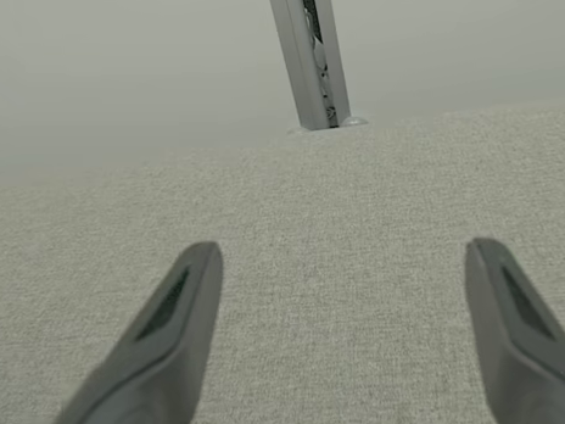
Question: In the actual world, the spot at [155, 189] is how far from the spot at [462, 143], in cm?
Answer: They're about 20.3cm apart.

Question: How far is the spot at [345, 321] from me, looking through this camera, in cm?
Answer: That's 25.3cm.

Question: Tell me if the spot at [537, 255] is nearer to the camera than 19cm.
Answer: No

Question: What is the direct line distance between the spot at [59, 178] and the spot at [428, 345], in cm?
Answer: Somewhere around 33.1cm.

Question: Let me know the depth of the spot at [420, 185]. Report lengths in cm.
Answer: That's 33.4cm.

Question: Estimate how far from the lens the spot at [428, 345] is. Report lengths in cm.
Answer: It's roughly 23.3cm from the lens.

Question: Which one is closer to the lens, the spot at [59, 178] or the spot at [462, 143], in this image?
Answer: The spot at [462, 143] is the nearer one.

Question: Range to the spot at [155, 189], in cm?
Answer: Maybe 40.5cm.

